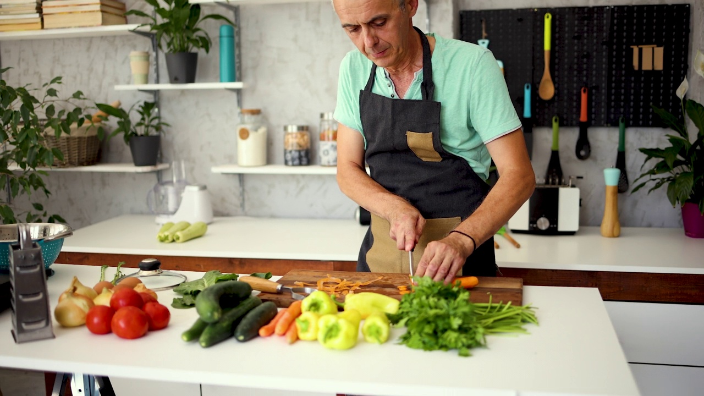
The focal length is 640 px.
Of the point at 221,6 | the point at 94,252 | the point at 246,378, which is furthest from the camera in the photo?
the point at 221,6

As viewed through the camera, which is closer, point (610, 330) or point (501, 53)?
point (610, 330)

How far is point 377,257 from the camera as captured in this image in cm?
201

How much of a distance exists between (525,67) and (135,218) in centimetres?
223

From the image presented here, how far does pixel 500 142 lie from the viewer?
1.81 meters

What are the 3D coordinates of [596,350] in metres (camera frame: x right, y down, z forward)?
(0.50, 0.31, 1.30)

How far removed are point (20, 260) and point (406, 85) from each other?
116cm

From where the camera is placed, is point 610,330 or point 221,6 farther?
point 221,6

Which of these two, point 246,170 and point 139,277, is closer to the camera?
point 139,277

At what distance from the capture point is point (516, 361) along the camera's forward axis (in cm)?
125

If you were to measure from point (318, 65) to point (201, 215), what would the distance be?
98 centimetres

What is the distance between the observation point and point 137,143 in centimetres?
334

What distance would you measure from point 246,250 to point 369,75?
3.51ft

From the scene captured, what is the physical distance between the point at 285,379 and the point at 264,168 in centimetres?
211

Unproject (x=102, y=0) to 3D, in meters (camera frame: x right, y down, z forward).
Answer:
(-1.26, -1.00, 3.23)

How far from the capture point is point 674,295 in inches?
95.1

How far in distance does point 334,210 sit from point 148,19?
1.45 metres

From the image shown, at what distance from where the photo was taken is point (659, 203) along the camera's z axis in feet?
10.2

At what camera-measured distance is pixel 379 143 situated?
6.56 feet

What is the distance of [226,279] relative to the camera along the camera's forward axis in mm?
1673

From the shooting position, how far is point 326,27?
330 cm

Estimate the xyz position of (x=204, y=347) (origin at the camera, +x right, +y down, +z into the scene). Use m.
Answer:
(-0.31, 0.31, 1.34)

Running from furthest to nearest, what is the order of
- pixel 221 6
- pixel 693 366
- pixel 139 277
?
pixel 221 6, pixel 693 366, pixel 139 277
